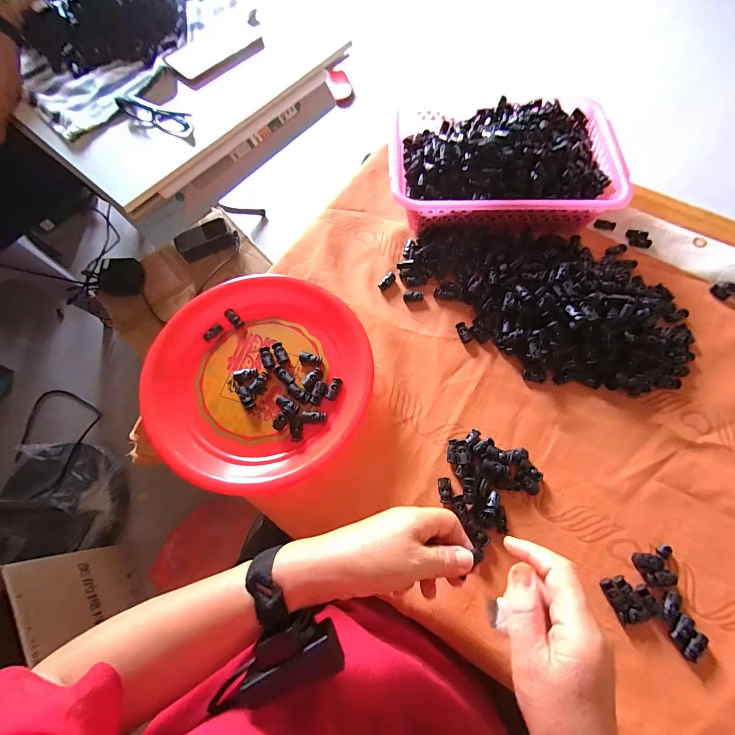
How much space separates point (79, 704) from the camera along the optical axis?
0.703 ft

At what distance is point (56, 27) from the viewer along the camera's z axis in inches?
25.71

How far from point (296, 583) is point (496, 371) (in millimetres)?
321

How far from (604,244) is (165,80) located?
0.77 m

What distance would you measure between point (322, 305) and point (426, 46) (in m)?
1.66

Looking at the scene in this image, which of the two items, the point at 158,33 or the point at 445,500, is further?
the point at 158,33

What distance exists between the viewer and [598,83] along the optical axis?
6.628 ft

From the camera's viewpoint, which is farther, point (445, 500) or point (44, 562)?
point (44, 562)

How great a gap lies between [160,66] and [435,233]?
577 millimetres

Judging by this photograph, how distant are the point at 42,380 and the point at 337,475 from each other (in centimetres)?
107.4

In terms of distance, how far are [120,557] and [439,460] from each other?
806 mm

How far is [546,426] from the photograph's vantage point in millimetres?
427

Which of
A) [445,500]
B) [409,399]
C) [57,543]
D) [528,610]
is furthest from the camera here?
[57,543]

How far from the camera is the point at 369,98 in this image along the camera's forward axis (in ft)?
4.70

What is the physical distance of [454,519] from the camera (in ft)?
1.06

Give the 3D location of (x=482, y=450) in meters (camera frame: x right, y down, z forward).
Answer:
(0.131, 0.094, 0.409)

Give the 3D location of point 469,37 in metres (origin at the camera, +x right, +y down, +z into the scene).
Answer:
(0.477, -1.535, 1.686)

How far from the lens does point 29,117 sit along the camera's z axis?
637 millimetres

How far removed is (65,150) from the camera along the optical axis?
594mm

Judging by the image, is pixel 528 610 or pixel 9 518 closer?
pixel 528 610

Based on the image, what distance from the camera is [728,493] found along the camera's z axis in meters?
0.39

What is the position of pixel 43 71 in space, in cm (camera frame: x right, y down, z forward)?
(-59.7, -54.6, 67.5)

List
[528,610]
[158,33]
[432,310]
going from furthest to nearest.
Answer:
[158,33]
[432,310]
[528,610]
